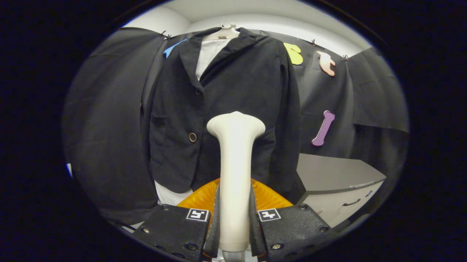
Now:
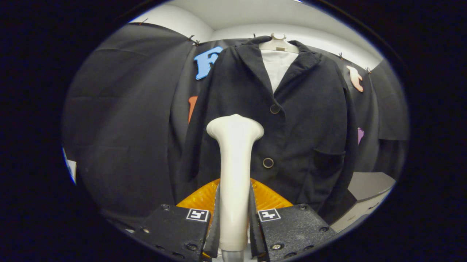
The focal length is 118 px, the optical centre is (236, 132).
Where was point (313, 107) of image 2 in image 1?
[234, 85]
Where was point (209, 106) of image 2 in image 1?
[156, 95]
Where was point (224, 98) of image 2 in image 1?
[164, 88]
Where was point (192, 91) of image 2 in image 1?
hidden
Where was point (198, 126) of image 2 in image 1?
[150, 113]
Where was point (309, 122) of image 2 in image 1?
[227, 99]
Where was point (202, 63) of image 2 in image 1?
hidden
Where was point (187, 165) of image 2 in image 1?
[144, 146]
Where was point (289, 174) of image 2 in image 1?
[210, 149]
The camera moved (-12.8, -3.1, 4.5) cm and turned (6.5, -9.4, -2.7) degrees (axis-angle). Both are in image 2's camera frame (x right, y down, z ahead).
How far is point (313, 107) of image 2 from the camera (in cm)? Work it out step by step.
Match in image 1: (234, 85)
Lens distortion: too large to triangulate
Depth by eye ≈ 21.5 cm
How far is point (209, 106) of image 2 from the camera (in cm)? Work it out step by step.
Match in image 1: (156, 95)
Lens distortion: too large to triangulate
Depth by eye ≈ 30.5 cm
